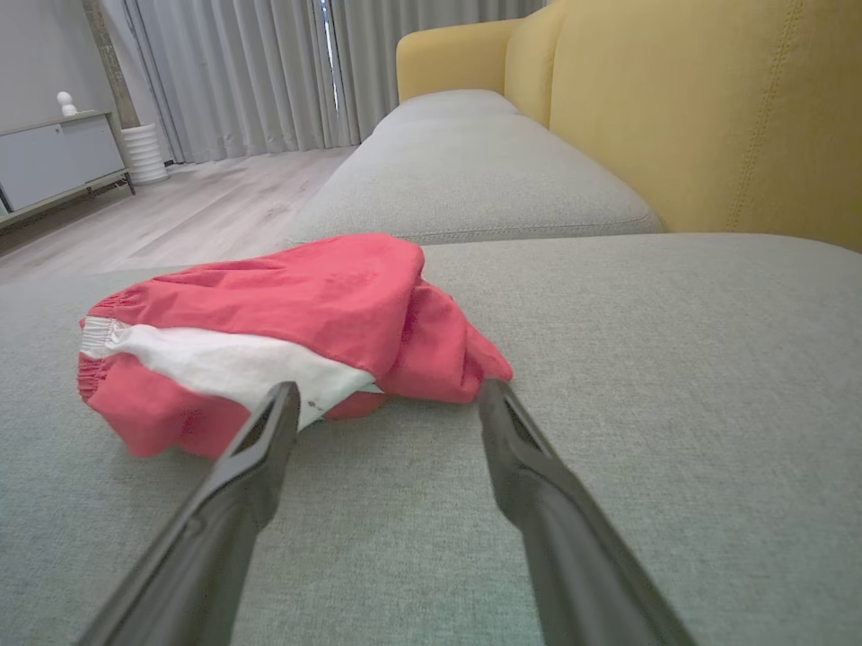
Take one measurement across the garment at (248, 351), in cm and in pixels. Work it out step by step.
Real size ≈ 18.8 cm
Opposite edges: (79, 389), (458, 306)
Apparent size = sqrt((458 - 79)^2 + (389 - 306)^2) = 388 px
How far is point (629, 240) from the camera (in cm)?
41.2
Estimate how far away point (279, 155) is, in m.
3.486
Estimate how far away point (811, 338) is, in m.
0.252
